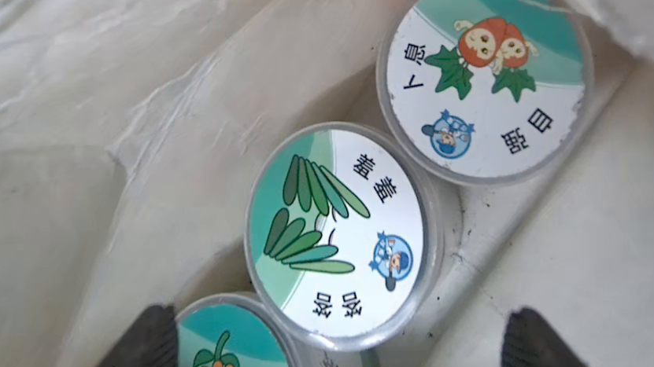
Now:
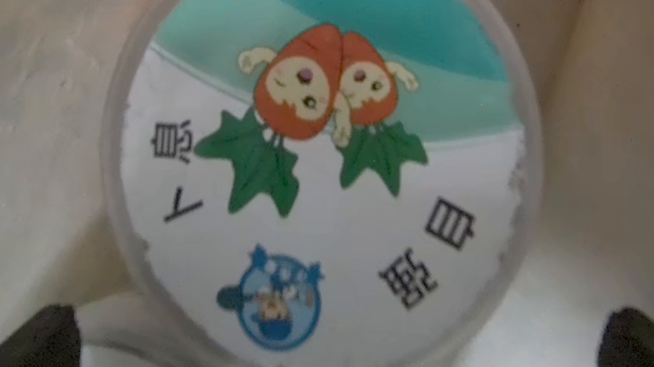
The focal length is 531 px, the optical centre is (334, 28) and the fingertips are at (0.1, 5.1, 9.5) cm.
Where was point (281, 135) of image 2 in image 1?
[467, 62]
